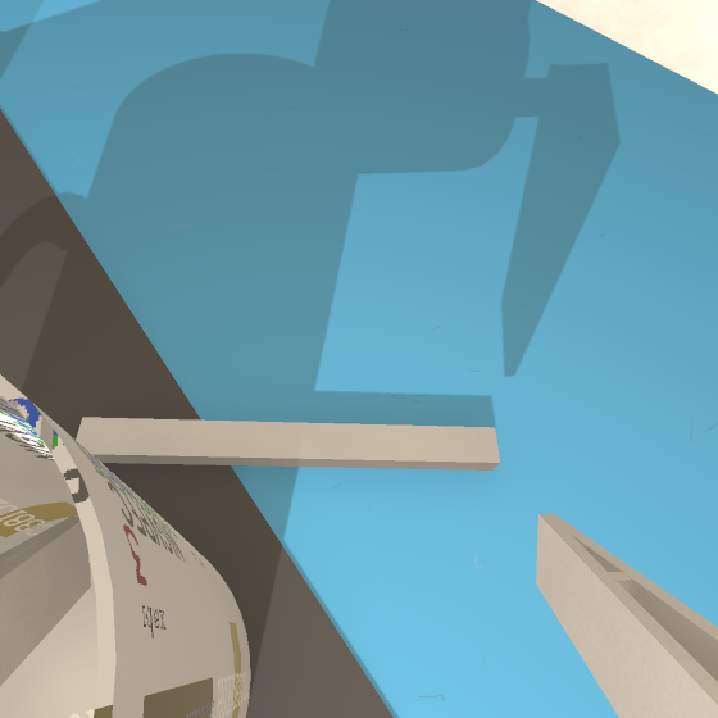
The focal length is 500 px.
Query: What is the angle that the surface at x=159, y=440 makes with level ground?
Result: About 0°
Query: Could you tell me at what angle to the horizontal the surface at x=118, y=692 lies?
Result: About 89°
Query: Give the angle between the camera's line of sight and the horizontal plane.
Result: About 60°
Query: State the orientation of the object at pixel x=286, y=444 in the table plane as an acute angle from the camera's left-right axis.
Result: About 0°
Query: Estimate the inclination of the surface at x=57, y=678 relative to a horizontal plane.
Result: About 0°
